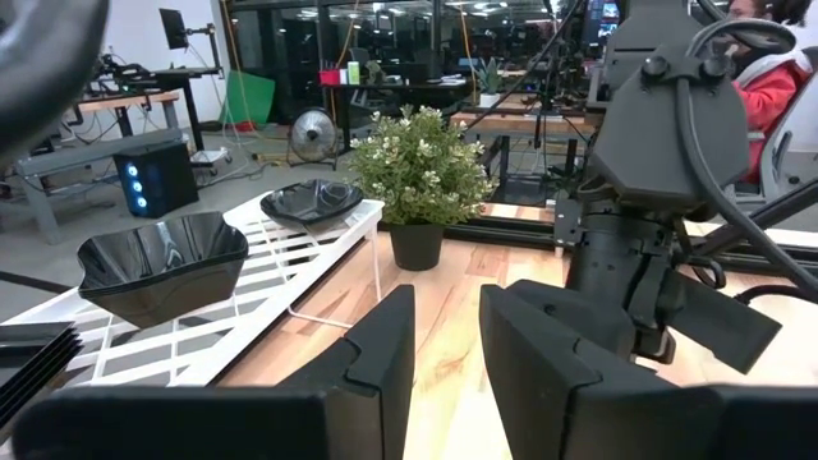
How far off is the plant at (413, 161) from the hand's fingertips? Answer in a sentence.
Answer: The straight-line distance between the gripper tips and the plant at (413, 161) is 16.2 in.
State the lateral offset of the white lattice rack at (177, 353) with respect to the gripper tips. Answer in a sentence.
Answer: The off-center distance of the white lattice rack at (177, 353) from the gripper centerline is 5.5 in left.
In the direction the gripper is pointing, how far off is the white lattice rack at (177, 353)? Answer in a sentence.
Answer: Looking down the gripper's axis, the fingertips are behind the white lattice rack at (177, 353) by 3.6 in.
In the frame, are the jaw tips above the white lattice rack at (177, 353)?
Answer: Yes.
